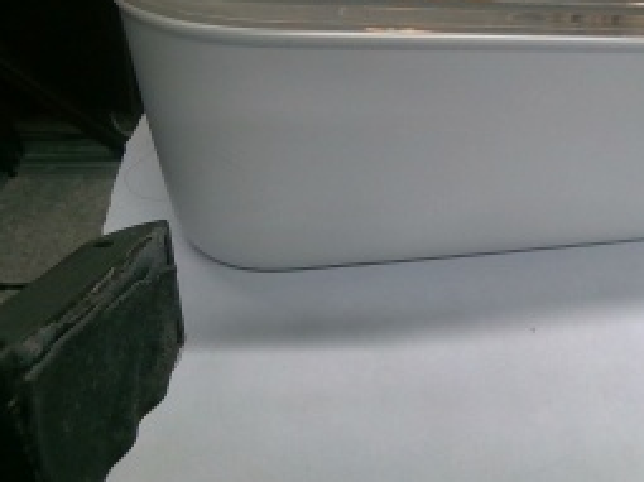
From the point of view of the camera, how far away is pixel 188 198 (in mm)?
159

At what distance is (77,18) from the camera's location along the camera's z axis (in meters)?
1.22

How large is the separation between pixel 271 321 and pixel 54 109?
4.323ft

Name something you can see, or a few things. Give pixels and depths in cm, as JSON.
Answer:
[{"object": "grey box", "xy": [513, 145], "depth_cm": 14.3}]

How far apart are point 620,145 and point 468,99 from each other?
0.171 ft

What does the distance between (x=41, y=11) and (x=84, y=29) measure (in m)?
0.08

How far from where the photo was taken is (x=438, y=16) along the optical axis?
0.397 ft

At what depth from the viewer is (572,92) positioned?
0.434 feet

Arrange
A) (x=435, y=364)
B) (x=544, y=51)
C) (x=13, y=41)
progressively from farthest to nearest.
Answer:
(x=13, y=41) > (x=435, y=364) > (x=544, y=51)

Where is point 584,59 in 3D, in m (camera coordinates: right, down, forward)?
(0.064, -0.045, 0.126)

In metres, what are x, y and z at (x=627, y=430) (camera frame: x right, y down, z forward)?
(0.078, 0.049, 0.131)

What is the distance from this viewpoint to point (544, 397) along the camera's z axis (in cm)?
13.8

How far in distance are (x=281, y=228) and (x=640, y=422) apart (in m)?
0.11

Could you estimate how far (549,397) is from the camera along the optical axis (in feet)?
0.45

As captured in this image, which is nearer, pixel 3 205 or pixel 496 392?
pixel 496 392

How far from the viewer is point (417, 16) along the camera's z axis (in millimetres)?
120

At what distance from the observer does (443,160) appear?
14.4 centimetres
